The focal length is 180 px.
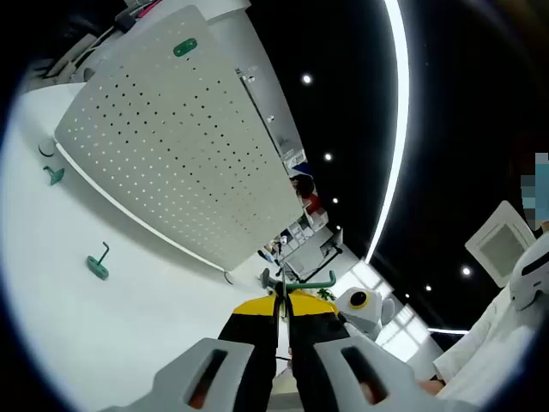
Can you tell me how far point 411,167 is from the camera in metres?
2.098

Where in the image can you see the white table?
(103, 342)

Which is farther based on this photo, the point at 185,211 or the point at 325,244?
the point at 325,244

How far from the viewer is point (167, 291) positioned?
11.24 inches

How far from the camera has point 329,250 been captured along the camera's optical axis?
2283mm

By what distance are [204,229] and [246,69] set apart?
109.36 inches

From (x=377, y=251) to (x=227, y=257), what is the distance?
5107 millimetres

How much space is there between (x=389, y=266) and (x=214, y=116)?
18.020ft

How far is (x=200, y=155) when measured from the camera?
343 millimetres

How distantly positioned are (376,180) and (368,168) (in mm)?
274

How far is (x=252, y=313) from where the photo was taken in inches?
3.23

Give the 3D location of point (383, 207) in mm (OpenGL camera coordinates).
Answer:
(1740, 51, -2682)

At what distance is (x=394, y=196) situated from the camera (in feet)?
7.527

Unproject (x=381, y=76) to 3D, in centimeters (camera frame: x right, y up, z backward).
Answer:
(122.6, 159.9, -146.9)

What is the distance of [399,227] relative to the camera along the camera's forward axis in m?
3.224

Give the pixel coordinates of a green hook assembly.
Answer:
(316, 285)

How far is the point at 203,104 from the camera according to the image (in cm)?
28.1

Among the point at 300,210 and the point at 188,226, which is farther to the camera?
the point at 300,210

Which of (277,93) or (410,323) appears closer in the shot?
(277,93)

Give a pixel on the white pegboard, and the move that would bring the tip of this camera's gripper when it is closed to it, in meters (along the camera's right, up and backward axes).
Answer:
[179, 147], offset (-0.194, 0.175, -0.181)
